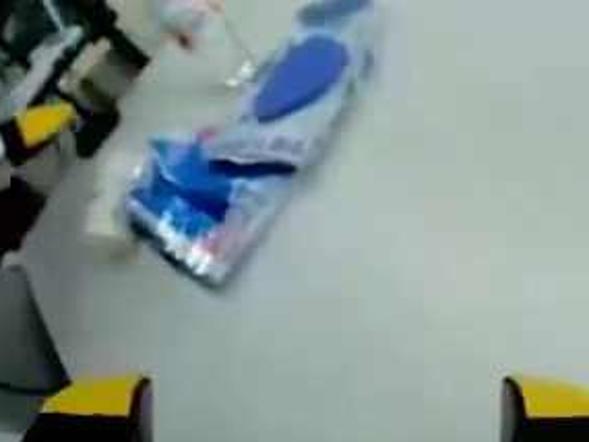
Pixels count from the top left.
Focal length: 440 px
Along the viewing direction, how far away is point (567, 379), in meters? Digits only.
0.150

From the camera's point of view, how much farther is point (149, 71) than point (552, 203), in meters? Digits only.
0.496

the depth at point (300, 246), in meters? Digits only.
0.280

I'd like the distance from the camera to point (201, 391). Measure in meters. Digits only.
0.263

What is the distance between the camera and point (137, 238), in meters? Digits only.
0.402

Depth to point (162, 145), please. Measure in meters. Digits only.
0.354

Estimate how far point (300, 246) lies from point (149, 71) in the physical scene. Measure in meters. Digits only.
0.552

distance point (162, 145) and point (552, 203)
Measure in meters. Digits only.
0.296

